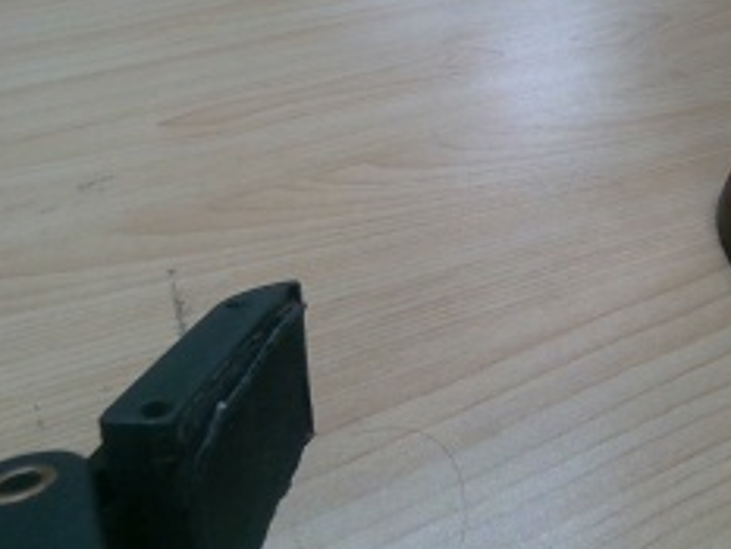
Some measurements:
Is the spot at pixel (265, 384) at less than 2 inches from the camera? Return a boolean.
false
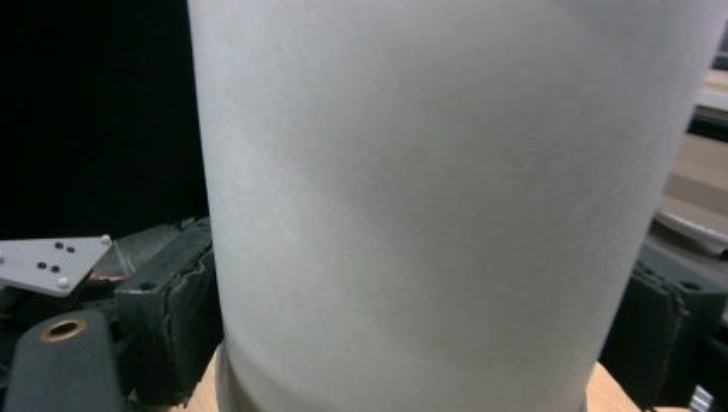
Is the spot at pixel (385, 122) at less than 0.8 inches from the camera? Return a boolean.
false
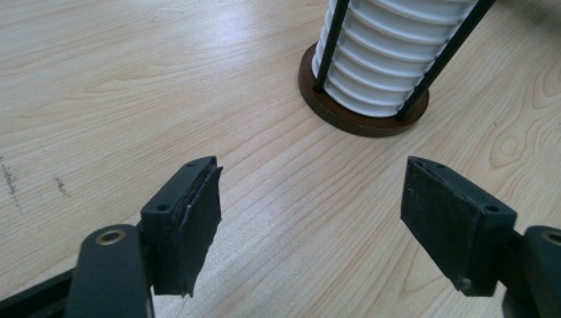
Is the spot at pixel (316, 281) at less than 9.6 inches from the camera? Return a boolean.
true
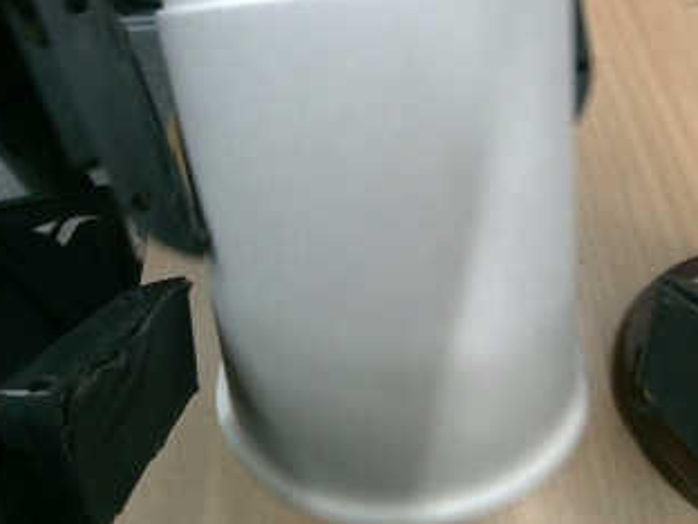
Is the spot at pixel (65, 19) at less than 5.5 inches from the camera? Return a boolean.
true
